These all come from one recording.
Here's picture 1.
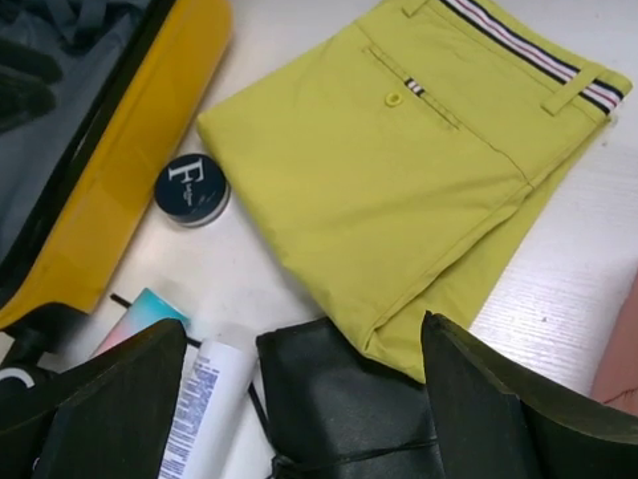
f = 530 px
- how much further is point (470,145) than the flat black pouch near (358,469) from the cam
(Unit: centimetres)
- ~7.7 cm
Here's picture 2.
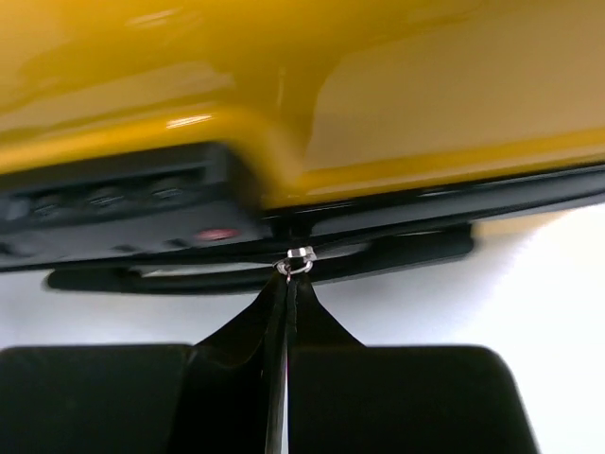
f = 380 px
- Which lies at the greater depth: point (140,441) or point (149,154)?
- Point (149,154)
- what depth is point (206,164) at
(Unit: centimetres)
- ~7.7 cm
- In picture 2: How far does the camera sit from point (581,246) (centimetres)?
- ~22.1 cm
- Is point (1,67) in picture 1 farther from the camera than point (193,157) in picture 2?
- Yes
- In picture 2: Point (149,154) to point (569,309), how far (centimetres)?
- ~24.0 cm
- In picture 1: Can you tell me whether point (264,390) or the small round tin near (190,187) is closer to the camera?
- Point (264,390)
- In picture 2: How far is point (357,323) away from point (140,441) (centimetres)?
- ~22.3 cm
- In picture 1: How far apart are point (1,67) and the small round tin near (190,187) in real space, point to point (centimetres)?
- ~24.9 cm
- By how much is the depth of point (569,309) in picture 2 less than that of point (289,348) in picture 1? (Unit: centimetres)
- 16.0 cm
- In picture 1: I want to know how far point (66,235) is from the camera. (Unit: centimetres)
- ~39.3 cm
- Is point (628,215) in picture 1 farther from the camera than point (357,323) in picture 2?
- Yes
